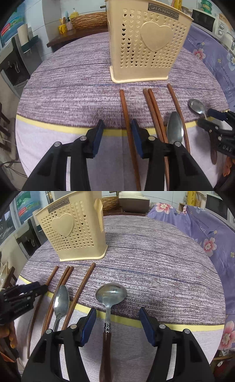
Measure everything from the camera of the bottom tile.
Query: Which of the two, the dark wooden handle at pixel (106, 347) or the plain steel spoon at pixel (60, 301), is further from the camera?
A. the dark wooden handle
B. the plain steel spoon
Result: B
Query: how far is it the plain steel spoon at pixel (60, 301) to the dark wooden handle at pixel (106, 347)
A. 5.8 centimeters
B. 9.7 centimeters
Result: B
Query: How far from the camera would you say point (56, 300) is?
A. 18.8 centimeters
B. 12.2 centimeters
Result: B
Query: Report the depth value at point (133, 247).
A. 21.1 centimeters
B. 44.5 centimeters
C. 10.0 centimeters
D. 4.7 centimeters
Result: A
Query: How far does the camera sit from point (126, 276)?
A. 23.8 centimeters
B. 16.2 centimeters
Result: B
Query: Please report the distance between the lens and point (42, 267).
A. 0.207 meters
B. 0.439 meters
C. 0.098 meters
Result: A
